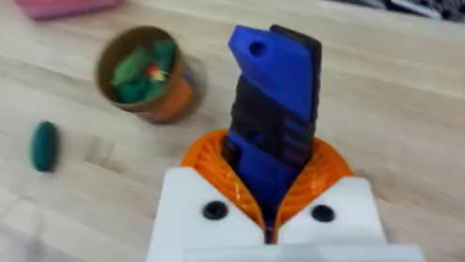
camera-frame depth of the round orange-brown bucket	533 mm
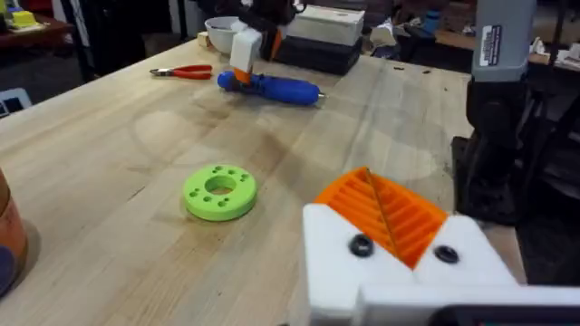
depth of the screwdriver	624 mm
